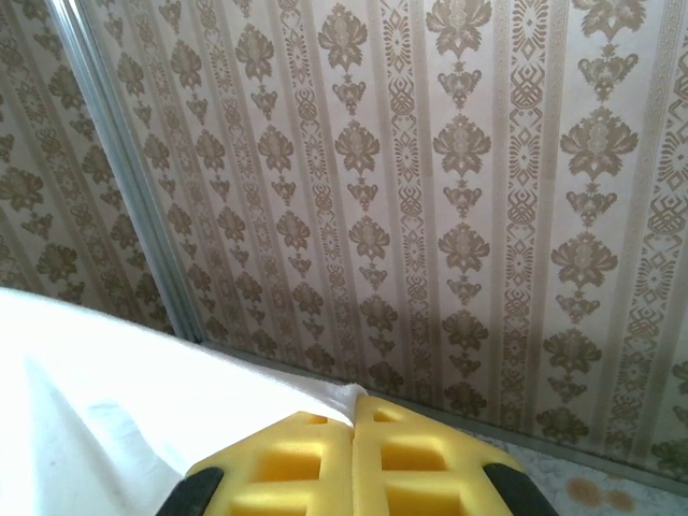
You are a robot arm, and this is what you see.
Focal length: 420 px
I need the depth offset of the spot at column 307, row 245 relative to the spot at column 237, row 446, please. Use cm. Number only. 62.4
How far back from the lens is the spot at column 323, row 416? Use cm. Number only. 8.1
For the spot at column 281, row 242 and the spot at column 443, row 210, how much farther from the camera is the first? Use cm. Number only. 17.6
